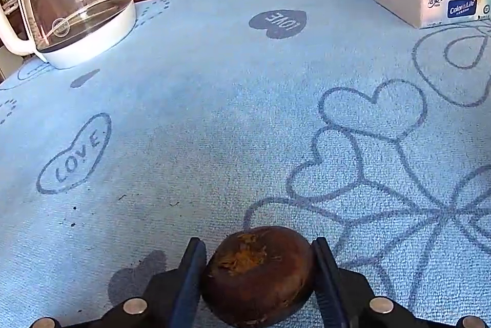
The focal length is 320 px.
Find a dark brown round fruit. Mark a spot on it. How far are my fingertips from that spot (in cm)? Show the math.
Where the fingertips would meet: pixel (258, 254), depth ≈ 12.9 cm
Dark brown round fruit: pixel (257, 279), depth ≈ 9.6 cm
Forward = object depth - fingertip depth = 9.6 - 12.9 = -3.3 cm
Right of the fingertips ≈ 0.0 cm
Down from the fingertips ≈ -0.1 cm
Straight-line distance = sqrt(forward^2 + right^2 + down^2) = sqrt((-3.3)^2 + 0.0^2 + (-0.1)^2) = 3.3 cm
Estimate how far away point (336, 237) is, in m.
0.144
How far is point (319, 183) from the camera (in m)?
0.166
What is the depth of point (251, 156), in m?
0.187
